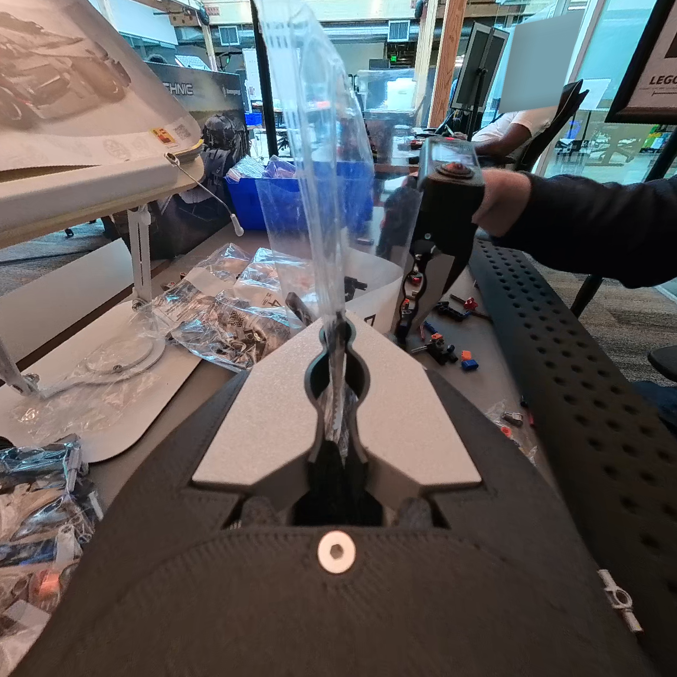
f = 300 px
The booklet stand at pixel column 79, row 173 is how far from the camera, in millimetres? approximately 209 mm
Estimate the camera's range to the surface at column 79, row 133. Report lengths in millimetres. approximately 230 mm
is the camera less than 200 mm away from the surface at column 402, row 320 nope
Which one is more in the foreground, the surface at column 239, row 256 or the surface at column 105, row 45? the surface at column 105, row 45
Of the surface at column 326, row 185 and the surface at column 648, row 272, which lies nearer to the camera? the surface at column 326, row 185
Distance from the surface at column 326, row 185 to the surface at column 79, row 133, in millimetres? approximately 255 mm
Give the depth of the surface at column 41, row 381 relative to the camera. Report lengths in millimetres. approximately 293 mm
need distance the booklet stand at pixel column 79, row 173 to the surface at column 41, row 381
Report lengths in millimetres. approximately 210 mm
